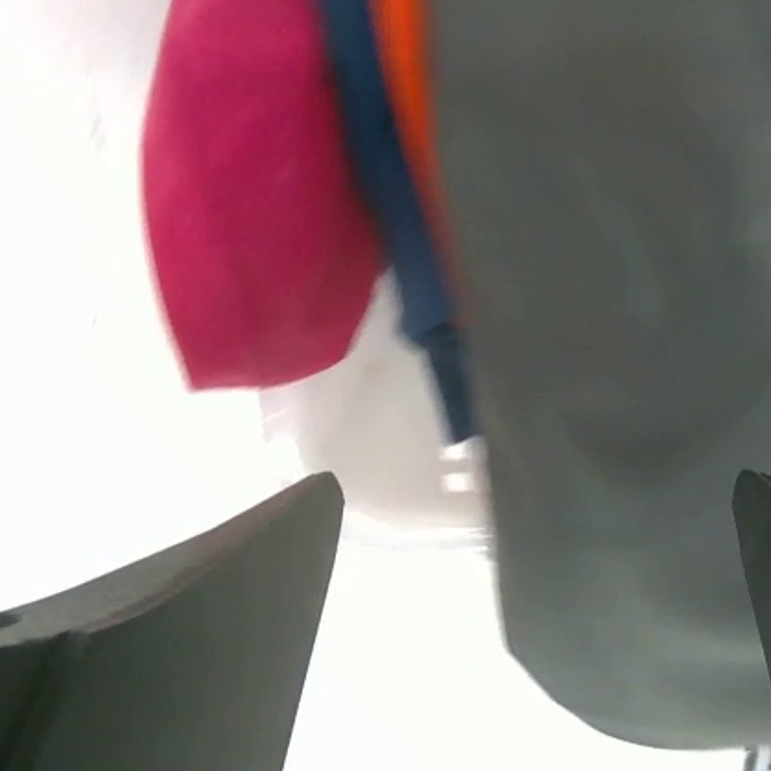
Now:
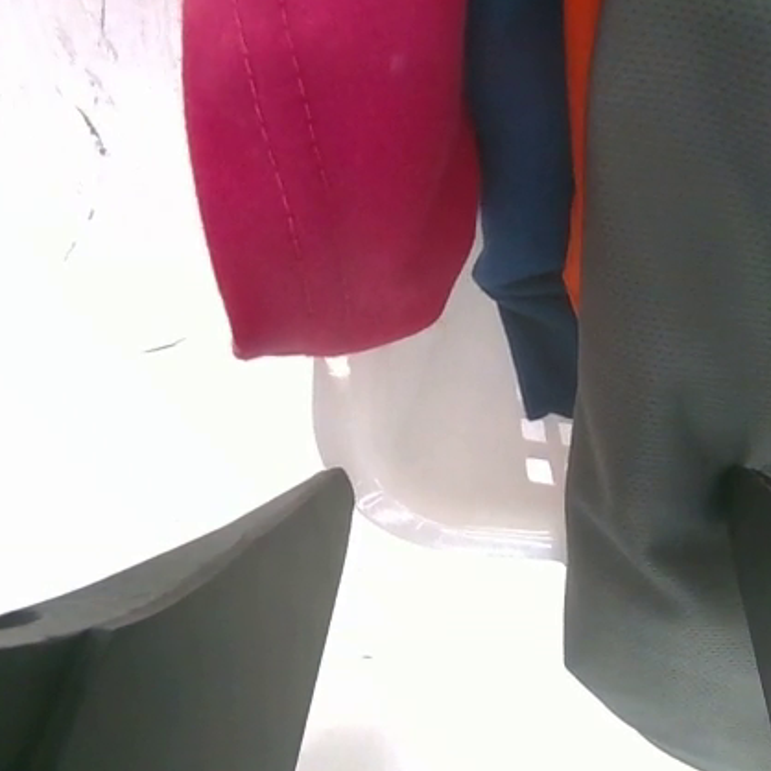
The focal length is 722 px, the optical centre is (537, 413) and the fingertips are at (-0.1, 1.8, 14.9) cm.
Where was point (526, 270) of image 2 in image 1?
[433, 320]
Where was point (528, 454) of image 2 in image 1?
[447, 471]
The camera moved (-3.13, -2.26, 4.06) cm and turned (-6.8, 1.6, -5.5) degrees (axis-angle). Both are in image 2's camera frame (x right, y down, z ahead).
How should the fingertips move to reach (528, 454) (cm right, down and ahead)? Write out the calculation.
Match in image 1: (447, 471)
Lens distortion: small
With the camera's turn undone = (447, 471) rotated by (6.8, -1.6, 5.5) degrees = (426, 375)
Disparity in x = 426 - 528 = -102 px
Pixels from centre = 426 - 537 = -111 px
Depth = (focal length * move right - pixels from centre * move ahead) / disparity = (722 * (-3.13) - (-111) * 4.06) / (-102) = (-2259.86 - (-450.66)) / (-102) = -1809.2 / (-102) = 17.7 cm
Right of the camera = (x - centre x) * depth / focal length = (528 - 537) * 17.7 / 722 = -0.2 cm
Down from the camera = (y - centre y) * depth / focal length = (454 - 413) * 17.7 / 722 = 1.0 cm
Offset = (right, down, depth) - fingertips = (-0.2, 1.0, 17.7) - (-0.1, 1.8, 14.9) = (-0.1, -0.8, 2.8) cm
Between the fingers? no
